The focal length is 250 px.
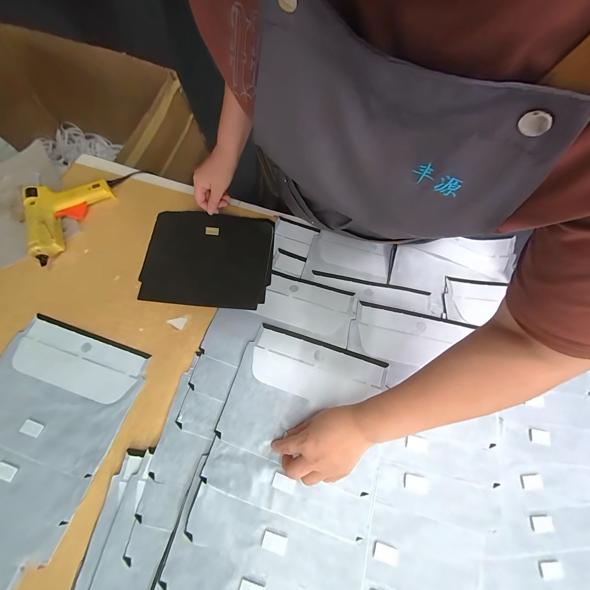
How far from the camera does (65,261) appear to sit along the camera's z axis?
49.6 centimetres

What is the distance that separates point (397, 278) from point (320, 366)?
0.230 metres

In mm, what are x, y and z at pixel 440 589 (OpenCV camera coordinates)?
(199, 403, 339)

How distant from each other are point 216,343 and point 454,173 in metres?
0.420

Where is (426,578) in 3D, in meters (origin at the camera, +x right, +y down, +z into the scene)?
(0.181, 0.390, 0.340)

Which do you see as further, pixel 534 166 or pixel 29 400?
pixel 29 400

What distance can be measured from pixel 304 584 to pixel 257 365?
0.293m

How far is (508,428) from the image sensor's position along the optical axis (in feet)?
1.320

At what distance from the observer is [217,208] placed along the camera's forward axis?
0.515m

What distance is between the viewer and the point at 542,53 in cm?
12.2

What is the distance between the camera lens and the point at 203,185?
1.566 feet

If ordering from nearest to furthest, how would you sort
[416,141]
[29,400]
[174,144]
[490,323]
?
[416,141] → [490,323] → [29,400] → [174,144]

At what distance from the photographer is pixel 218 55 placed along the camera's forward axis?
0.224 meters

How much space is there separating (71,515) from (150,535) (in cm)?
12.8

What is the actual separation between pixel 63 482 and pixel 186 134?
3.621 feet

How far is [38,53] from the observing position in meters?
0.955

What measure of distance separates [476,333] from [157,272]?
54.5 cm

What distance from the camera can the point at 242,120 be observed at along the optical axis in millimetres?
437

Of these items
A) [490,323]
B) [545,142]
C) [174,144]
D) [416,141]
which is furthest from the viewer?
[174,144]

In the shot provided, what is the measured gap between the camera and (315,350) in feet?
1.423

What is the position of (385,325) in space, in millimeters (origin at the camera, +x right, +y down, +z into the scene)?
(166, 55, 453)

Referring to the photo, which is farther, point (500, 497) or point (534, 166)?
point (500, 497)

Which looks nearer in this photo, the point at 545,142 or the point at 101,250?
the point at 545,142
